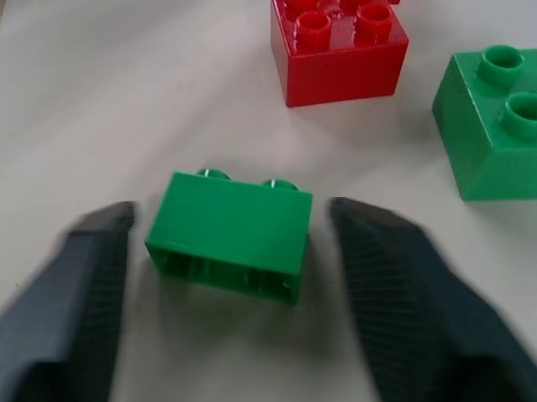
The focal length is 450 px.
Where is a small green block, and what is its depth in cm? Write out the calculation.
Location: (230, 236)
Opposite edges: (156, 213), (305, 246)
Apparent size = sqrt((305 - 156)**2 + (246 - 213)**2) = 153 px
Physical size ~ 3.1 cm
Distance = focal length * physical size / apparent size = 450 * 3.1 / 153 = 9.1 cm
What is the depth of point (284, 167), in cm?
11.7
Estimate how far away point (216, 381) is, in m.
0.088
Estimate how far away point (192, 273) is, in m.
0.100
